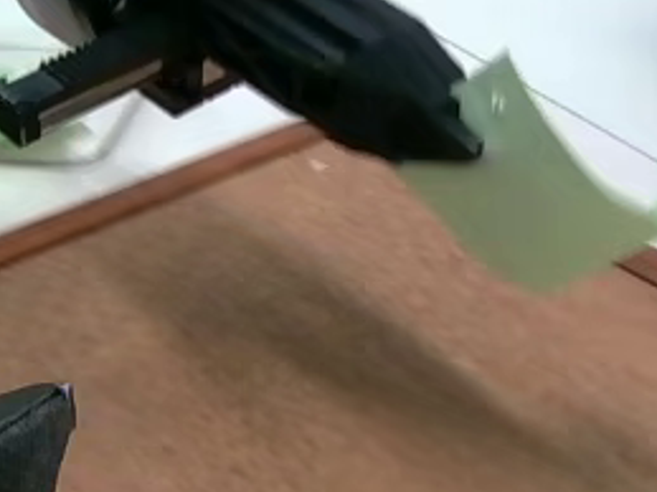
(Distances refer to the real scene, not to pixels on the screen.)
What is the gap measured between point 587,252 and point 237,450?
4.33 inches

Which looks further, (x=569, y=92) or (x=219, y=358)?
(x=569, y=92)

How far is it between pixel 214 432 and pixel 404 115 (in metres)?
0.109

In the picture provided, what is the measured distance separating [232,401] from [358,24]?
0.119 m

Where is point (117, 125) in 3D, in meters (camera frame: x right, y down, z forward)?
(-0.099, -0.056, 0.475)

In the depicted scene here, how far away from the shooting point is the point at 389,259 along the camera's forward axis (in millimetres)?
359

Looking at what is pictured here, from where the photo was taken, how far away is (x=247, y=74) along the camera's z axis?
0.813 ft

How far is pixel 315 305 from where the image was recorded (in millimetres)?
336

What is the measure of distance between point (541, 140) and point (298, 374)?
111 mm

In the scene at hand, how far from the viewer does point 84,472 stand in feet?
0.889

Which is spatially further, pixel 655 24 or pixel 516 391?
pixel 655 24

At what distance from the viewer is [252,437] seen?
28.3 centimetres

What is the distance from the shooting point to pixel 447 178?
0.837 feet

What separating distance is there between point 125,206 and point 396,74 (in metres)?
0.181

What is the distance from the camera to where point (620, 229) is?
0.250 metres

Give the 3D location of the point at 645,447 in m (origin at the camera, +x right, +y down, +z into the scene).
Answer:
(0.090, 0.057, 0.281)

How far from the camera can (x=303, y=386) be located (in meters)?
0.302

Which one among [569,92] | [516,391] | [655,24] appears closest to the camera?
[516,391]

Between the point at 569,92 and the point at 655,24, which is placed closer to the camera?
the point at 569,92

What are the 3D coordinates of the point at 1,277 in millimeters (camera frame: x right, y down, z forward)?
(-116, 11, 352)

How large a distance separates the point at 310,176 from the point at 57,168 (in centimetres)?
11.6

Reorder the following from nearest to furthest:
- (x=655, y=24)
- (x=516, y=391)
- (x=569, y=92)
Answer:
(x=516, y=391)
(x=569, y=92)
(x=655, y=24)

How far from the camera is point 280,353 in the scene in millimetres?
315
